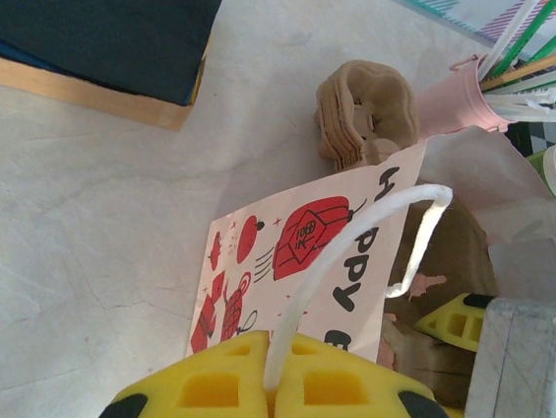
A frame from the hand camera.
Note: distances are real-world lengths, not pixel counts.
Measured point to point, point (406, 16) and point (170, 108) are 45.4 cm apart.
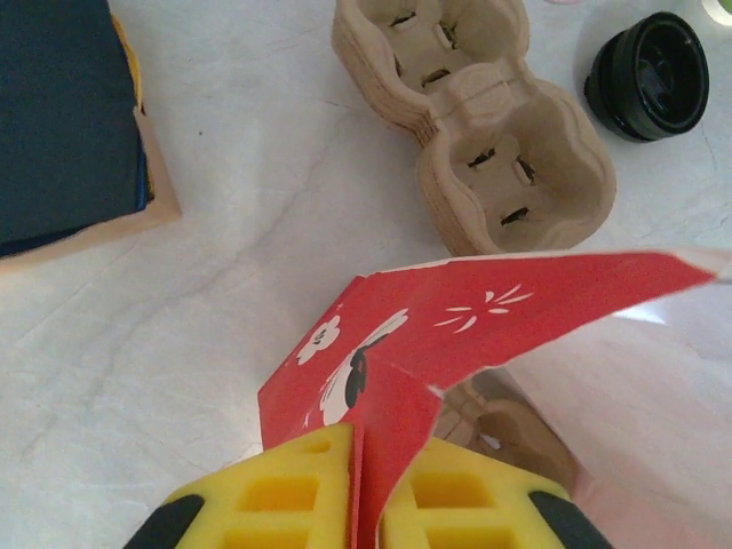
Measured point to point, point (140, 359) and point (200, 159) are 15.0 cm apart.
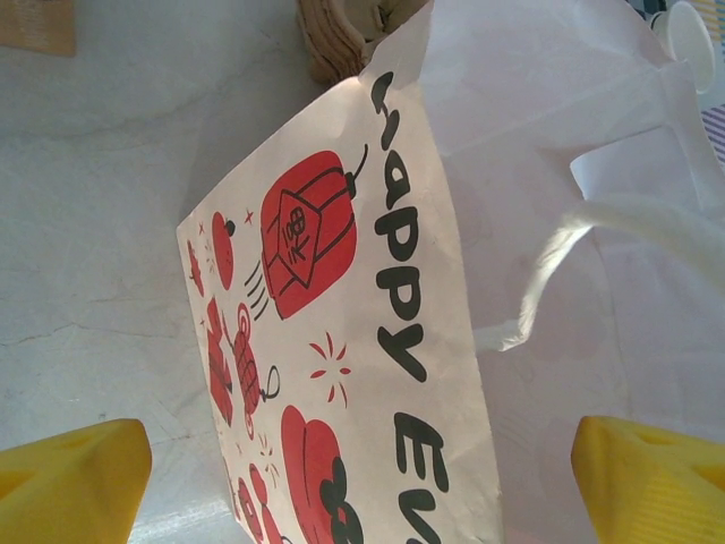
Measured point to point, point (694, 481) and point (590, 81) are 13.4 cm apart.
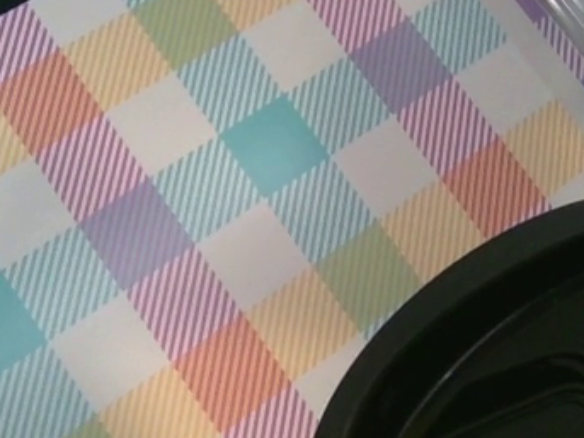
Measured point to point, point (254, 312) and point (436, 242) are 21.3 cm apart.
